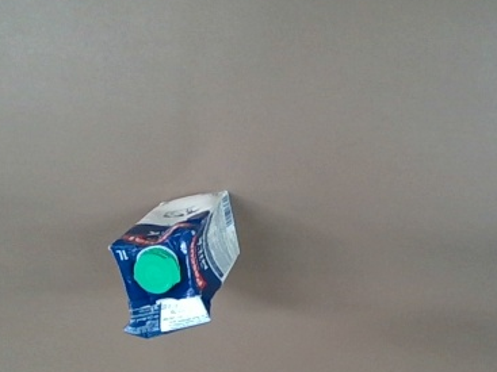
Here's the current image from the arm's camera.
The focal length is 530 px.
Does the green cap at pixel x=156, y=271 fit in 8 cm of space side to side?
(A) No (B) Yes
B
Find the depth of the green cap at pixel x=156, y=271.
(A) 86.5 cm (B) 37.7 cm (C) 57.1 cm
B
